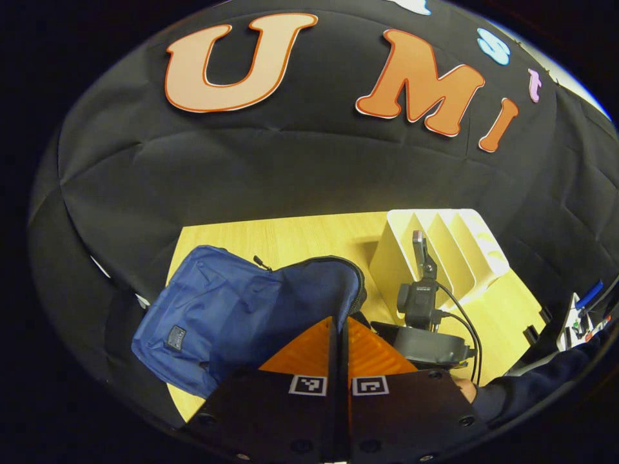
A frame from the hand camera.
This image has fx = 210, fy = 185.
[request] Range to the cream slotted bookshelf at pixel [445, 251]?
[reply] 0.443 m.
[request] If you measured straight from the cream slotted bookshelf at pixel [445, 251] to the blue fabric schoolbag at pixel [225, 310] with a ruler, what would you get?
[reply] 0.524 m.
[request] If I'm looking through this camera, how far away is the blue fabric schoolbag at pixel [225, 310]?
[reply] 0.331 m.
